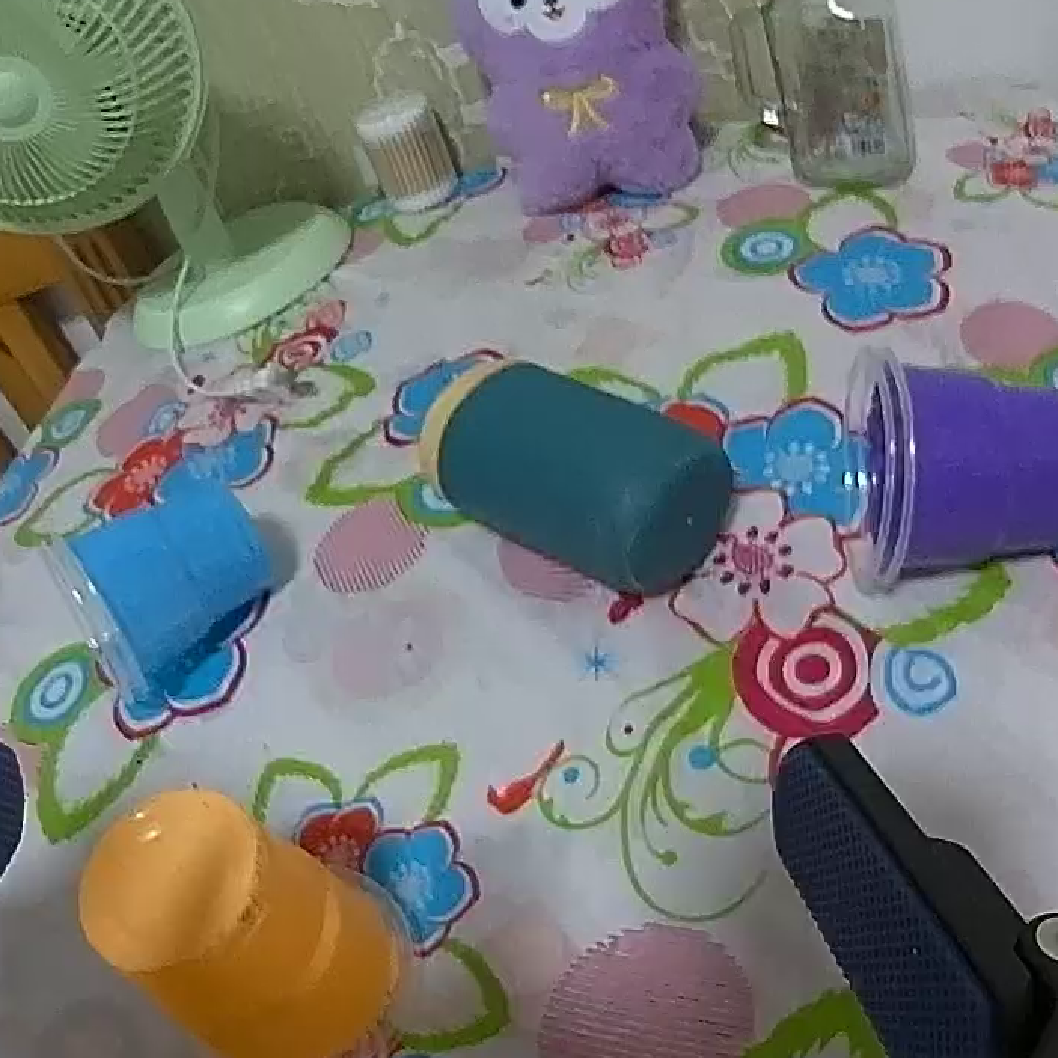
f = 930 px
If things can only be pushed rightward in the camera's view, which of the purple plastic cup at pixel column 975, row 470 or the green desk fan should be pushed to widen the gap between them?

The purple plastic cup.

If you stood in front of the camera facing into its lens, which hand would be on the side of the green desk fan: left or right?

Right.

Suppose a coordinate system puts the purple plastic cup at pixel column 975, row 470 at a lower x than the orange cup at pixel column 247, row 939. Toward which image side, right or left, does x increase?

Left.

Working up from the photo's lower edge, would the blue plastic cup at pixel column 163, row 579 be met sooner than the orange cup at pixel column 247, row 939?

No.

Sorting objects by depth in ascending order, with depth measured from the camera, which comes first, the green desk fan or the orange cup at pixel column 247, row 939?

The orange cup.

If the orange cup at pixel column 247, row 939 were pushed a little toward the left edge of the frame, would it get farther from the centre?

Yes.

